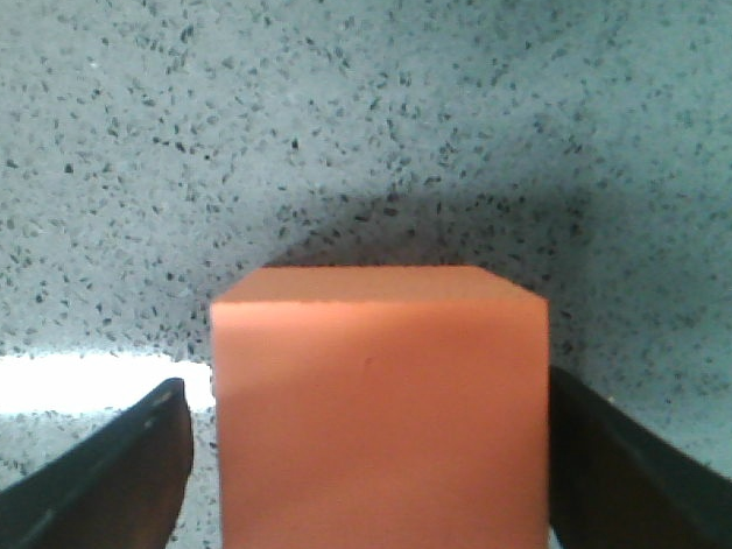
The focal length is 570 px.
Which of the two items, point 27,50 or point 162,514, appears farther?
point 27,50

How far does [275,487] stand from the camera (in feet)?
0.34

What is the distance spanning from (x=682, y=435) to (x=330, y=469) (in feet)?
0.39

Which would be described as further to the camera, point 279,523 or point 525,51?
point 525,51

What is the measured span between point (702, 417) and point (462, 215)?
0.09 m

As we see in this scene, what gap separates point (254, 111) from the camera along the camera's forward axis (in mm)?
153

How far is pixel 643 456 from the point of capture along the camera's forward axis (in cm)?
8.2

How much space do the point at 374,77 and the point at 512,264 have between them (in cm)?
6.4

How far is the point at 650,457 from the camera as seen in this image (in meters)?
0.08

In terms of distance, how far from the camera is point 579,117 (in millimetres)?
159

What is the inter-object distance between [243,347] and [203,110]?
81 millimetres

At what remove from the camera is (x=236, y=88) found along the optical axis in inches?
6.00

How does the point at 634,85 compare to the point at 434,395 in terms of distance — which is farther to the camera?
the point at 634,85

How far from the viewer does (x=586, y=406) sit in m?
0.10

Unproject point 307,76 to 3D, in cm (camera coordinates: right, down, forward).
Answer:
(-1.6, -5.3, 15.3)

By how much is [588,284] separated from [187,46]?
127mm

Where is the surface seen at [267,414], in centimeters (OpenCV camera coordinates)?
(-1.7, 2.4, 10.1)

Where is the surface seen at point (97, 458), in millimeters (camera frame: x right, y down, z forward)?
(-38, 26, 83)

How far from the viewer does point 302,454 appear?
10.2 cm

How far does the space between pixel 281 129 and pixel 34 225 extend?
70 mm

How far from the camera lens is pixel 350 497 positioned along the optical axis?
0.10 meters
